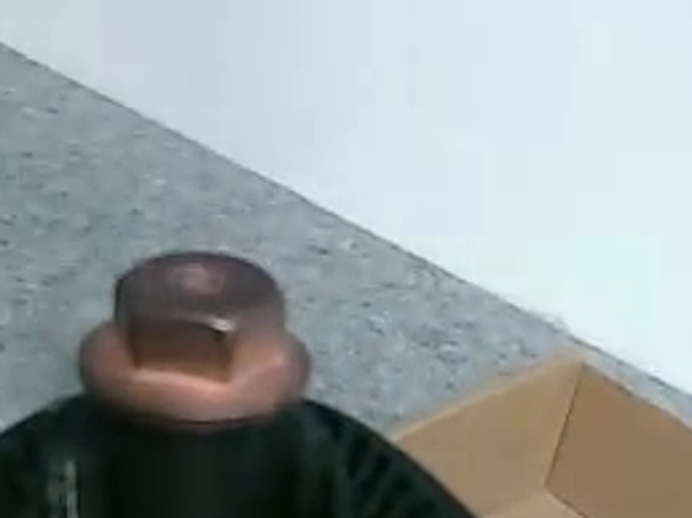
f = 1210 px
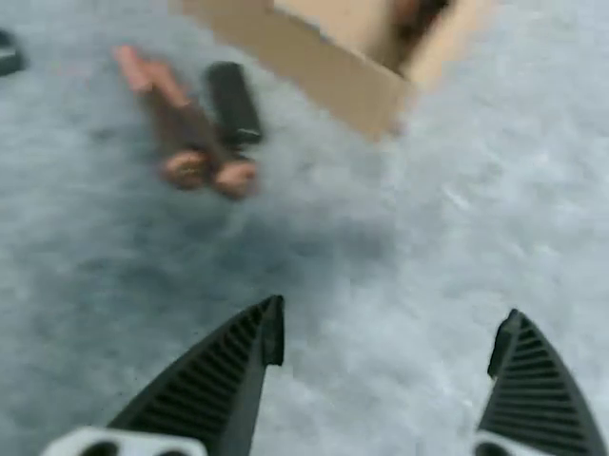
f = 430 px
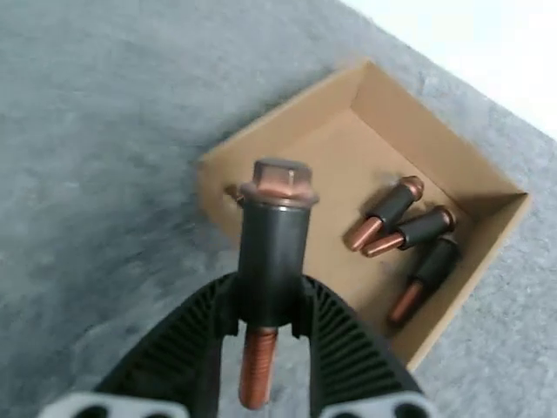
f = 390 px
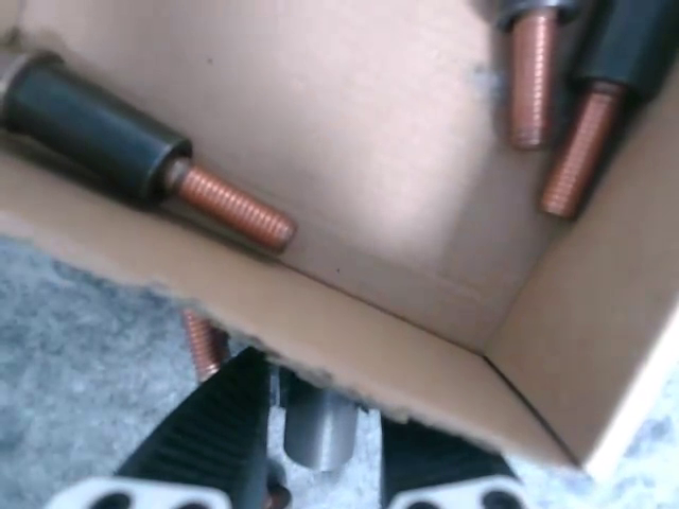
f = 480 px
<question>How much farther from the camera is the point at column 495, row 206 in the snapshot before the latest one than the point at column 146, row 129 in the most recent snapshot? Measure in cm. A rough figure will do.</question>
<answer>16 centimetres</answer>
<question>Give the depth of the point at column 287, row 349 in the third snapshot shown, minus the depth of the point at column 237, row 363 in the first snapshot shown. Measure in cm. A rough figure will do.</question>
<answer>13 centimetres</answer>
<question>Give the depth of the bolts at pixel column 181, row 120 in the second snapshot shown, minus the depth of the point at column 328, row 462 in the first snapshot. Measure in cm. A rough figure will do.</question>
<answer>7 centimetres</answer>
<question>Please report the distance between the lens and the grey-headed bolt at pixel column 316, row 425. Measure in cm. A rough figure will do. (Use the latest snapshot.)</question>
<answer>Around 13 centimetres</answer>
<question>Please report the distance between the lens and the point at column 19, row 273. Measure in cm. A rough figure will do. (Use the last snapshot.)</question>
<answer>Around 14 centimetres</answer>
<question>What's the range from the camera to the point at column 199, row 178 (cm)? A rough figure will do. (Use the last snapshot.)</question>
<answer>Around 12 centimetres</answer>
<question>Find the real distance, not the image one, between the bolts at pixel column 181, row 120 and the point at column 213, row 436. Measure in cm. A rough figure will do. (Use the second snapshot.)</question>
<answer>Around 14 centimetres</answer>
